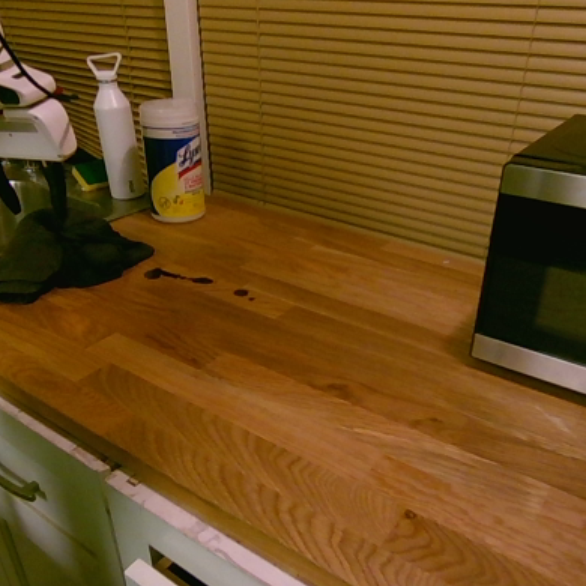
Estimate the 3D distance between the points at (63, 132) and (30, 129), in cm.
4.3
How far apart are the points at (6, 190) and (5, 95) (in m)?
0.178
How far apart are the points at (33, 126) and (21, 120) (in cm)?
1.8
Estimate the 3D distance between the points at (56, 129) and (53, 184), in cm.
9.0
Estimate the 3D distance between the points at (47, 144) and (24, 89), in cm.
7.4
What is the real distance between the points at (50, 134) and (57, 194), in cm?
10.6
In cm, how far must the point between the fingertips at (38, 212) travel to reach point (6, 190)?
5.4
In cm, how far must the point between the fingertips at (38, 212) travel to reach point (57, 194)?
6.5
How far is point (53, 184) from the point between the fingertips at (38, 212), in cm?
7.9
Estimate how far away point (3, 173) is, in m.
0.880
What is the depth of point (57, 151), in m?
0.792
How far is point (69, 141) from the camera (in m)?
0.804
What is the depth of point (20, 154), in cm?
81.9
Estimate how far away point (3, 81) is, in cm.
74.5
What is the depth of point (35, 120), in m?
0.772
